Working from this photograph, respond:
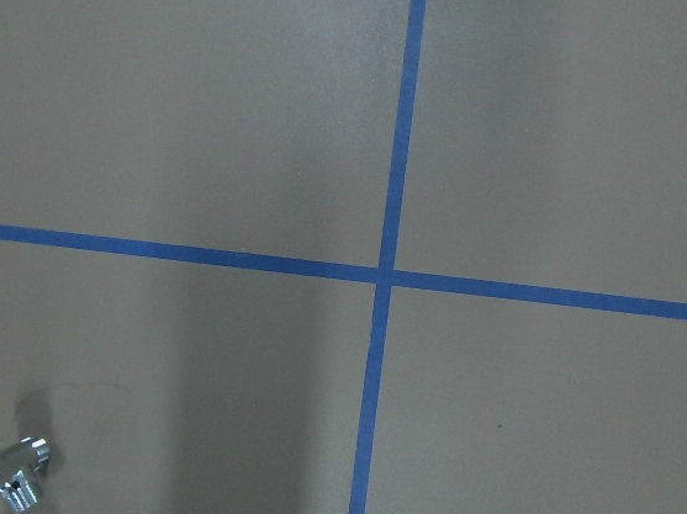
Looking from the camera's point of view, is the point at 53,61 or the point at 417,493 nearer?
the point at 417,493

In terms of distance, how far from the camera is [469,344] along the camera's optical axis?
36.0cm

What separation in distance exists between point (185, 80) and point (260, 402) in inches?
8.53

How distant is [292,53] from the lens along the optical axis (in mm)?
375

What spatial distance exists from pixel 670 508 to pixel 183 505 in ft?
1.00

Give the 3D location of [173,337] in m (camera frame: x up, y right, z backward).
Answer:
(-0.052, -0.111, -0.368)

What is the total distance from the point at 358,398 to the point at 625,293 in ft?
0.59

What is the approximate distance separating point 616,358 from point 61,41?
0.42 m

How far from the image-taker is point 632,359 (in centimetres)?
35.5

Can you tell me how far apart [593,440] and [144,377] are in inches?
11.31

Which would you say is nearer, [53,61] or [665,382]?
[665,382]

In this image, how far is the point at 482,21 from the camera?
1.218 ft

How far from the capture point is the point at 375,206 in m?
0.37

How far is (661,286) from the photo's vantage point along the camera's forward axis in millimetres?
357

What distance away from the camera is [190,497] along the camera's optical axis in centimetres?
36.1

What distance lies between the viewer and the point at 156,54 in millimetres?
379

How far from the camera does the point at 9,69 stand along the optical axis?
1.256 feet

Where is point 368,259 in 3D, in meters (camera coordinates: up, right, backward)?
(-0.002, 0.016, -0.365)

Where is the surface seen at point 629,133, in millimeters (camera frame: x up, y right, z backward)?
(78, 181, -363)

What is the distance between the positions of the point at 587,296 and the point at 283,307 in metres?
0.19
